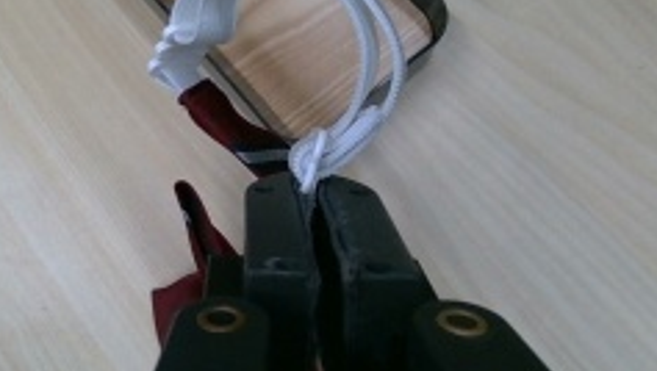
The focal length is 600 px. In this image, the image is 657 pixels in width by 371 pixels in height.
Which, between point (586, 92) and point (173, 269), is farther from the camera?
point (586, 92)

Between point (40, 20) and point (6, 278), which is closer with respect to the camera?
point (6, 278)

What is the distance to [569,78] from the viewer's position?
1.002ft

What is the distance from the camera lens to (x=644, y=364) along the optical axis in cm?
28.2

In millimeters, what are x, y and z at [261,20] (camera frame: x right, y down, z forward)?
(-34, -82, 296)

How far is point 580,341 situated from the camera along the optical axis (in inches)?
11.12

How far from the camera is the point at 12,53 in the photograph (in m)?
0.297

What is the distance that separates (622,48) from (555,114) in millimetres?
47

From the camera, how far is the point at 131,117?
0.293 meters

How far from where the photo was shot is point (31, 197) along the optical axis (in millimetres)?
283

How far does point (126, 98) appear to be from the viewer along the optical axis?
0.967ft

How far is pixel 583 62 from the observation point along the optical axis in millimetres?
307

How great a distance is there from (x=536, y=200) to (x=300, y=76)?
0.124 metres

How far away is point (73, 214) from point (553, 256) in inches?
8.89

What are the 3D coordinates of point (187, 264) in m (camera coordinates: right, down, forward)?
(-0.067, 0.037, 0.280)

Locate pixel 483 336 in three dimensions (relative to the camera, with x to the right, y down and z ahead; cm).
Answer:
(1.7, 1.7, 7.1)

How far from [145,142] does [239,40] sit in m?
0.069

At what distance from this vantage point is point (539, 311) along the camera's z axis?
0.932 ft

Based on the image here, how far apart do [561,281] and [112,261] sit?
207 mm

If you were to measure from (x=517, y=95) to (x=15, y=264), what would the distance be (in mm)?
256
